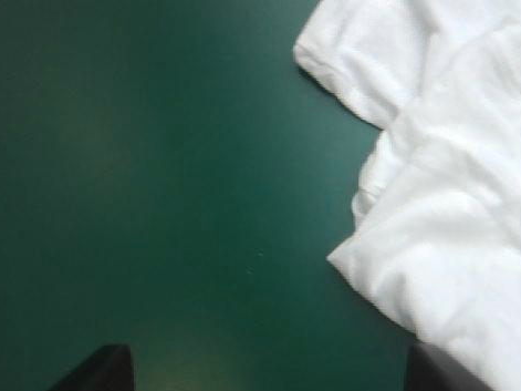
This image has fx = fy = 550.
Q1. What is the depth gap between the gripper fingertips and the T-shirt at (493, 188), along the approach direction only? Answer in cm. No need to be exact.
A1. Around 18 cm

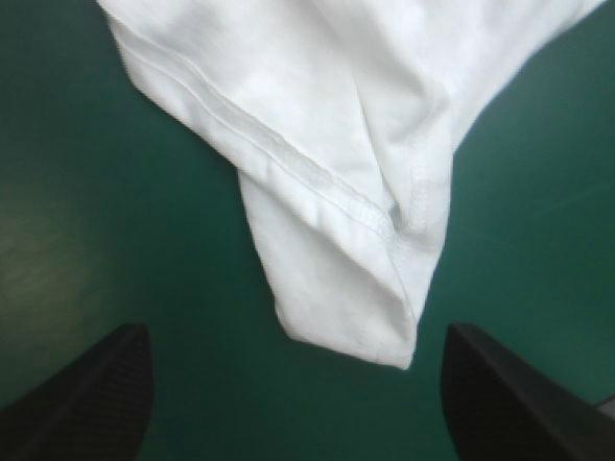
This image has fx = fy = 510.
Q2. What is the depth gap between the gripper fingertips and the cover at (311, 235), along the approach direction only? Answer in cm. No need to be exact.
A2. Around 7 cm

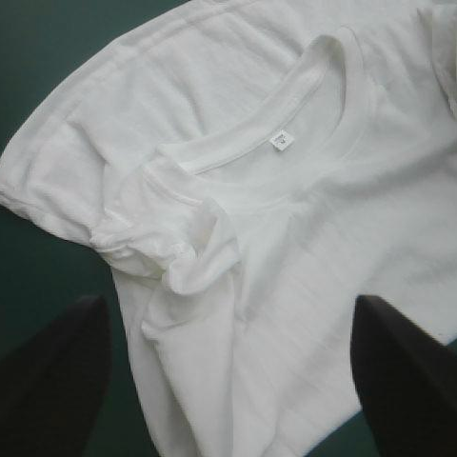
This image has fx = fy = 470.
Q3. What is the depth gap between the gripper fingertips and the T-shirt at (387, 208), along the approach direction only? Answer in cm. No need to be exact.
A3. Around 24 cm

